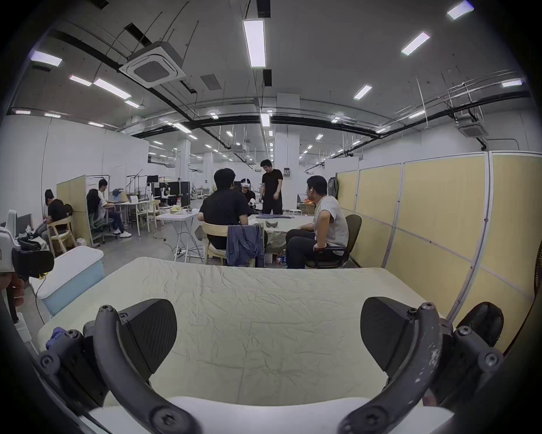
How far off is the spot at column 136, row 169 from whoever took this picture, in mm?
4642mm.
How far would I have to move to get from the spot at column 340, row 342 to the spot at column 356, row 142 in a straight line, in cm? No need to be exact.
856cm.
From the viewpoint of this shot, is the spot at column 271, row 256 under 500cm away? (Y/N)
Y.
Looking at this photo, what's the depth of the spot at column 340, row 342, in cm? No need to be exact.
48cm.
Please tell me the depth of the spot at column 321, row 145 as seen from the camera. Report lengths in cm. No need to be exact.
736cm.
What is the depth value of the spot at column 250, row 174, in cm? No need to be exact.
769cm.
